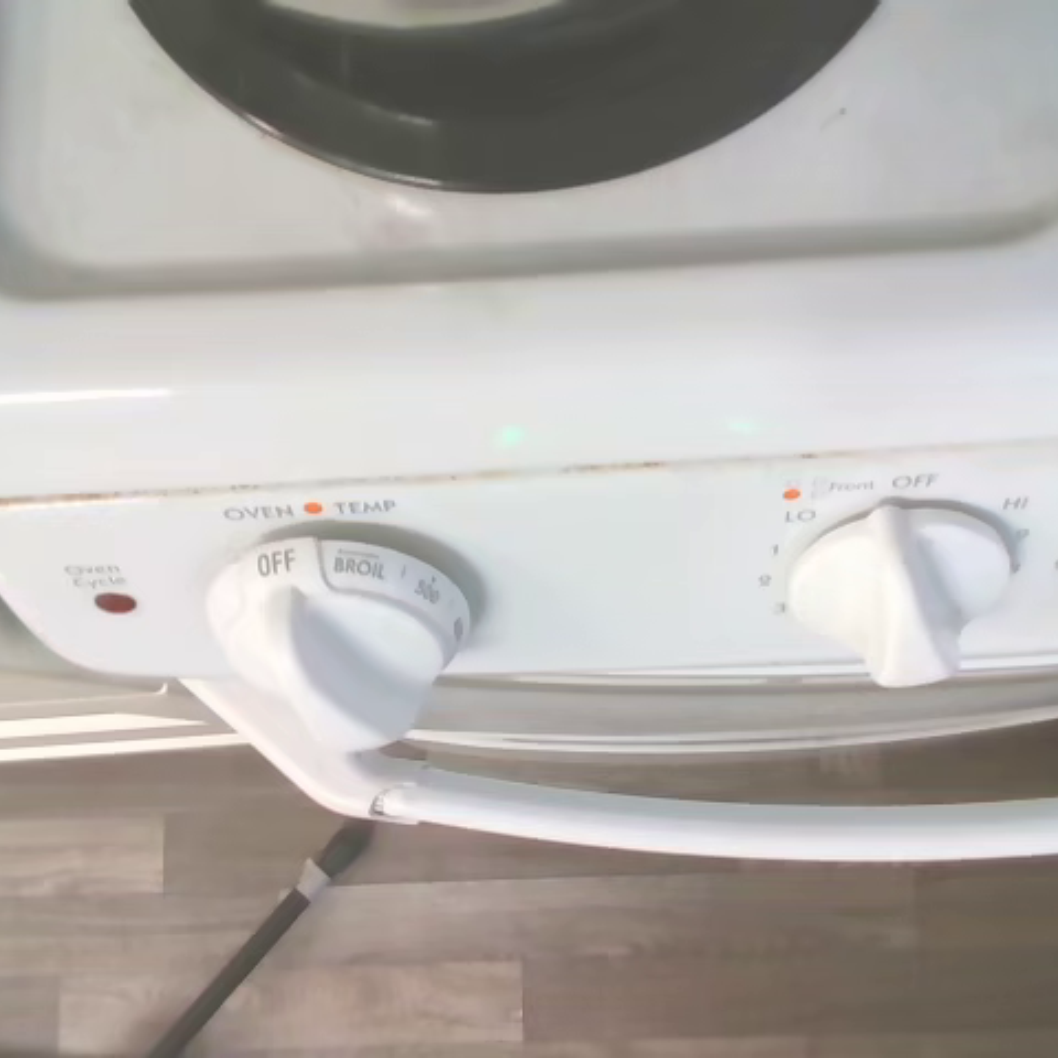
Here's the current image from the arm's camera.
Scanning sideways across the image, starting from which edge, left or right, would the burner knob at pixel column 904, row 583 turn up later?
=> Left
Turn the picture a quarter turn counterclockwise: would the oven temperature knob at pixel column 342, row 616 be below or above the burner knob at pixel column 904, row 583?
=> Below
